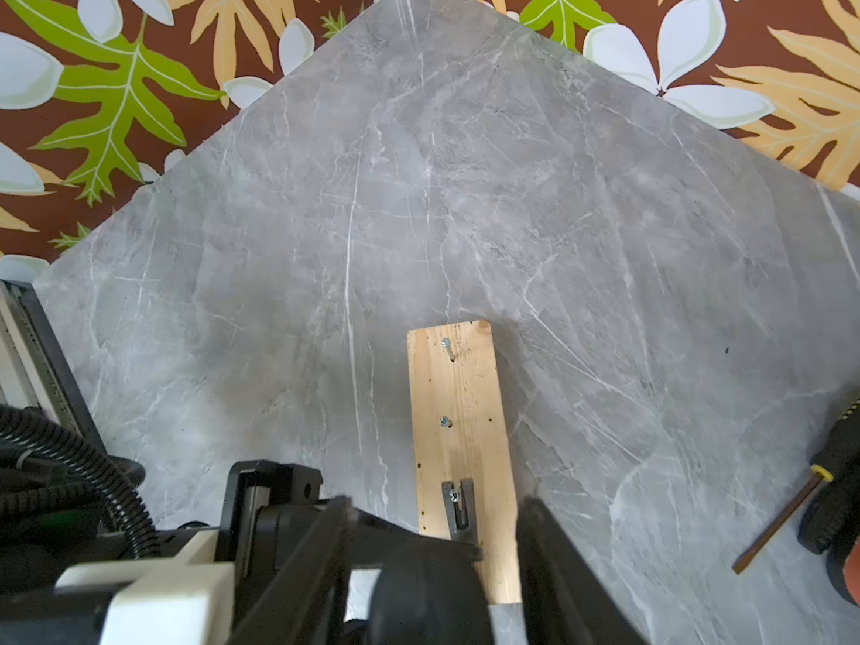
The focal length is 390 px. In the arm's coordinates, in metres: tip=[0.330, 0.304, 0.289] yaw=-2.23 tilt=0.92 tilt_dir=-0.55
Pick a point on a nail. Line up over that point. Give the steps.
Nail: at (455, 494)
Where the gripper would land: (477, 503)
Gap right in the picture: about -0.017 m
Gap up in the picture: about 0.006 m
Picture right, in the arm's axes = (cos(yaw), sin(yaw)) = (cos(-2.23), sin(-2.23)) = (-0.612, -0.790)
Picture up, in the arm's axes = (-sin(yaw), cos(yaw)) = (0.790, -0.612)
Move = gap right * picture right + gap up * picture up = -0.017 * (-0.612, -0.790) + 0.006 * (0.790, -0.612) = (0.015, 0.010) m
Goal = tip + move = (0.330, 0.304) + (0.015, 0.010) = (0.345, 0.314) m
Distance to move = sqrt(0.015^2 + 0.010^2) = 0.018 m
Lined up to begin with (within 0.02 m)? 0.018 < 0.02, so yes
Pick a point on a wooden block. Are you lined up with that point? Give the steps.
Wooden block: at (459, 405)
Where the gripper would land: (477, 503)
Gap right in the picture: about -0.013 m
Gap up in the picture: about 0.070 m
Picture right, in the arm's axes = (cos(yaw), sin(yaw)) = (cos(-2.23), sin(-2.23)) = (-0.612, -0.790)
Picture up, in the arm's axes = (-sin(yaw), cos(yaw)) = (0.790, -0.612)
Move = gap right * picture right + gap up * picture up = -0.013 * (-0.612, -0.790) + 0.070 * (0.790, -0.612) = (0.063, -0.033) m
Goal = tip + move = (0.330, 0.304) + (0.063, -0.033) = (0.393, 0.271) m
Distance to move = sqrt(0.063^2 + (-0.033)^2) = 0.071 m
Lined up (within 0.02 m)? 0.071 >= 0.02, so no
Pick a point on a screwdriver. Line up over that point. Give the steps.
Screwdriver: at (778, 527)
Where the gripper would land: (477, 503)
Gap right in the picture: about 0.229 m
Gap up in the picture: about -0.015 m
Picture right, in the arm's axes = (cos(yaw), sin(yaw)) = (cos(-2.23), sin(-2.23)) = (-0.612, -0.790)
Picture up, in the arm's axes = (-sin(yaw), cos(yaw)) = (0.790, -0.612)
Move = gap right * picture right + gap up * picture up = 0.229 * (-0.612, -0.790) + (-0.015) * (0.790, -0.612) = (-0.152, -0.172) m
Goal = tip + move = (0.330, 0.304) + (-0.152, -0.172) = (0.178, 0.132) m
Distance to move = sqrt((-0.152)^2 + (-0.172)^2) = 0.230 m
Lined up to begin with (within 0.02 m)? 0.230 >= 0.02, so no
